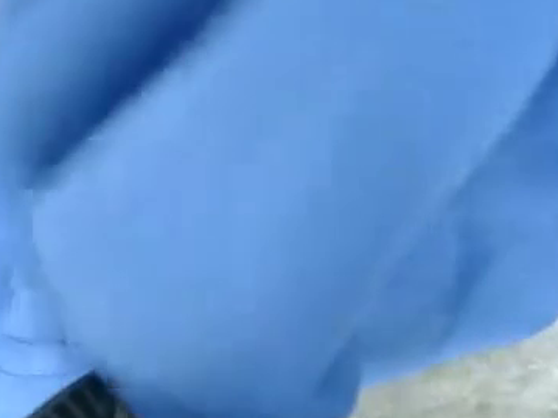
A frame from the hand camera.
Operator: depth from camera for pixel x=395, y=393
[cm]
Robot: Roughly 18.4 cm
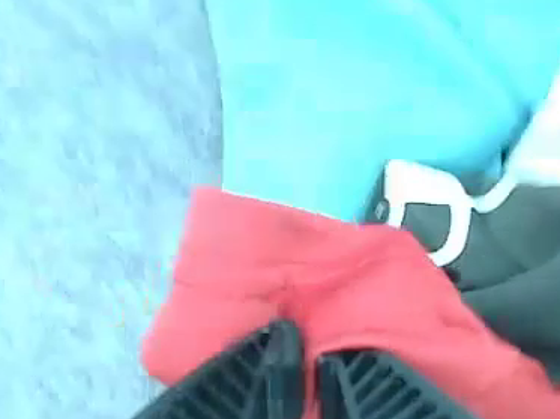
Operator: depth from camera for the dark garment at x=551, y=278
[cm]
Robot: Roughly 17.0 cm
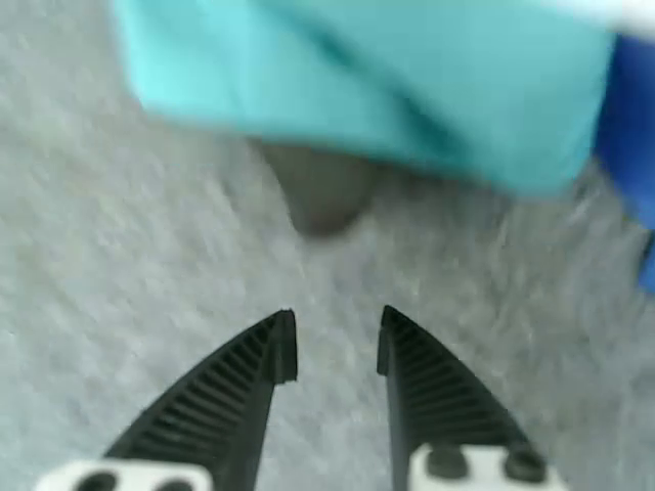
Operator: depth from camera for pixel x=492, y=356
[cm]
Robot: Roughly 18.0 cm
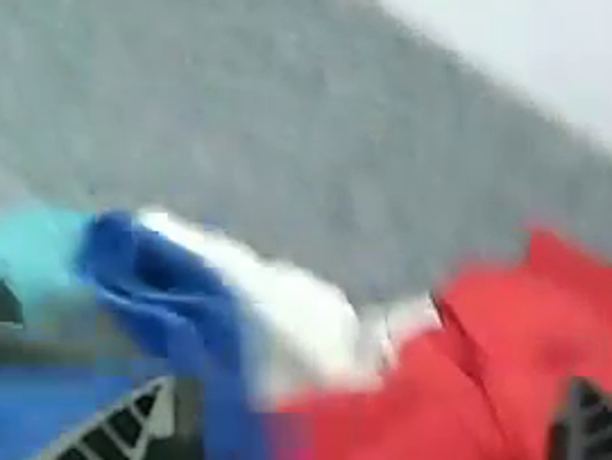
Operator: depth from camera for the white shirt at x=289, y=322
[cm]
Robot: Roughly 37.3 cm
